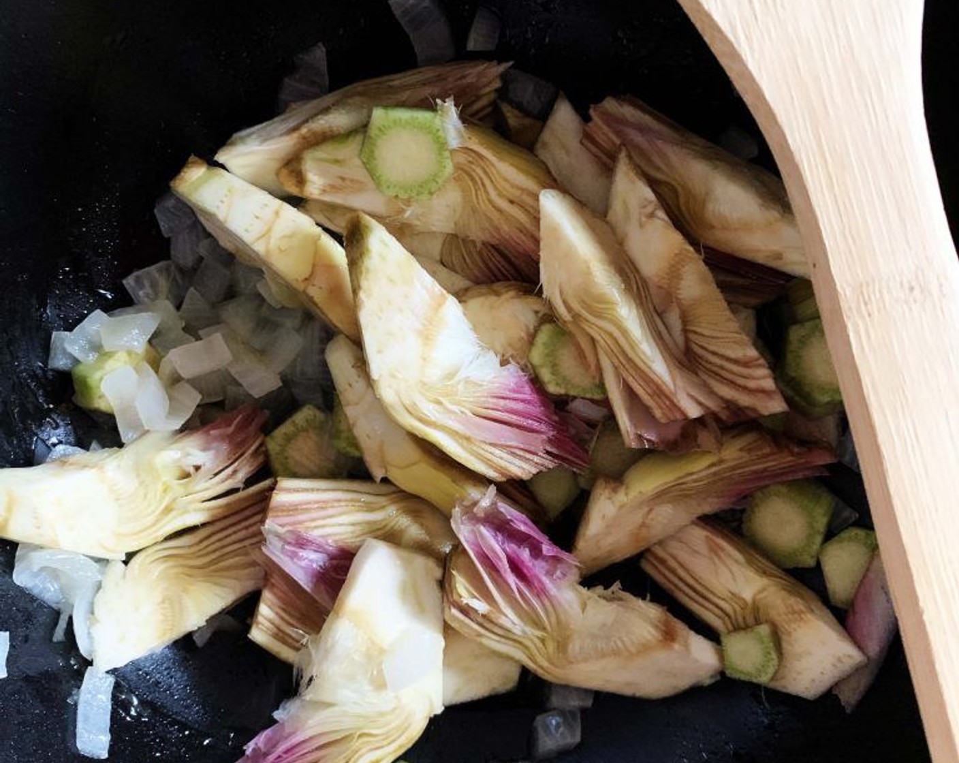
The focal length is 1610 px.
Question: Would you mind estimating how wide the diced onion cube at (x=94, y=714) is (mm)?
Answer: around 6 mm

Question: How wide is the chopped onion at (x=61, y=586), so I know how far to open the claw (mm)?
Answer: around 12 mm

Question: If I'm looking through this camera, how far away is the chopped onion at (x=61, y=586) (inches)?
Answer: around 11.6 in

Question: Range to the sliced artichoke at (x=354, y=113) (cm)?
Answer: around 29.4 cm

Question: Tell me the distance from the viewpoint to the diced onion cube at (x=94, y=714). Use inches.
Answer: around 11.5 in

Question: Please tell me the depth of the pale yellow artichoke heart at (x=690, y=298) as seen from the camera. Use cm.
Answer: around 28.1 cm

